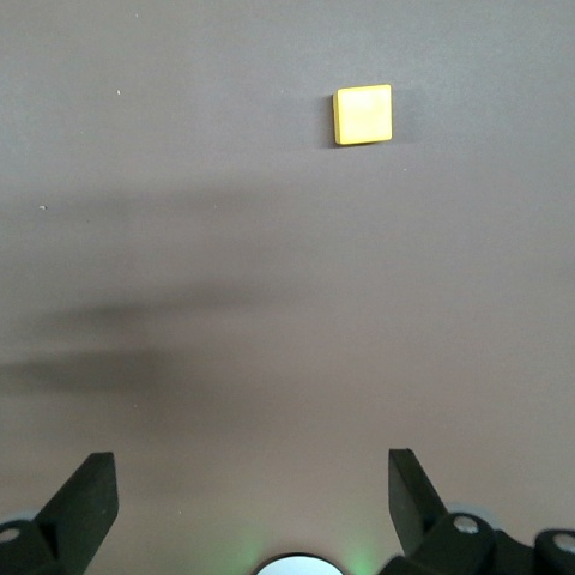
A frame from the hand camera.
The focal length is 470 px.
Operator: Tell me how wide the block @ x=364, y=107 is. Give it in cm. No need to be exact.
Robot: The true width of the block @ x=364, y=107 is 5 cm.
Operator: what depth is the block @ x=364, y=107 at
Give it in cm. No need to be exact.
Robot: Measured from the camera, the block @ x=364, y=107 is 44 cm away.
